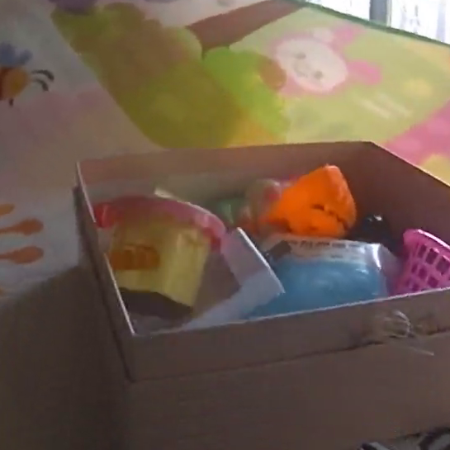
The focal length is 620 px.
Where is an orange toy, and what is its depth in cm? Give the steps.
Position in the image: (317, 204)
Opposite edges: (274, 201), (353, 201)
Apparent size = 353 - 274 = 79 px
Physical size ≈ 4.3 cm
Distance from the camera = focal length * physical size / apparent size = 620 * 4.3 / 79 = 33.7 cm
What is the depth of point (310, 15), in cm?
58.9
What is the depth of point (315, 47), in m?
0.567
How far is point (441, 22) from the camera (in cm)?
218.9
